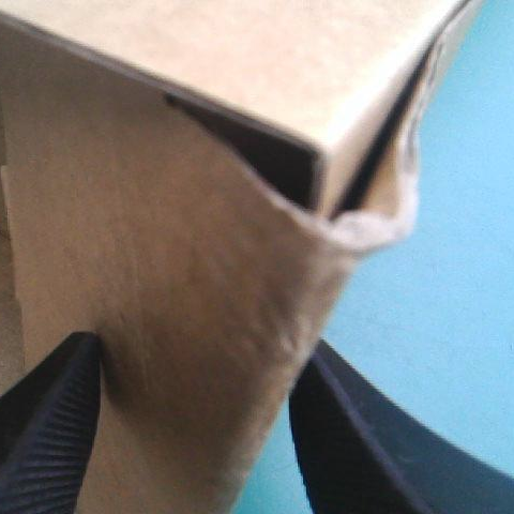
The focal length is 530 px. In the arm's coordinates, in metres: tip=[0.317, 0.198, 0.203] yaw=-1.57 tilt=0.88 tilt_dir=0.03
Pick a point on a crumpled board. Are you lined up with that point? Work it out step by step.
Crumpled board: at (191, 320)
Spot straight below the gripper: (195, 371)
Gap right in the picture ≈ 0.000 m
Gap up in the picture ≈ 0.000 m
Picture right, in the arm's axes = (cos(yaw), sin(yaw)) = (cos(-1.57), sin(-1.57)) = (0.001, -1.000)
Picture up, in the arm's axes = (-sin(yaw), cos(yaw)) = (1.000, 0.001)
Move = gap right × picture right + gap up × picture up = 0.000 × (0.001, -1.000) + 0.000 × (1.000, 0.001) = (0.000, 0.000) m
Goal = tip + move = (0.317, 0.198) + (0.000, 0.000) = (0.317, 0.198) m
Length of the move = √(0.000² + 0.000²) = 0.000 m
Lined up (within 0.02 m)? 0.000 < 0.02, so yes
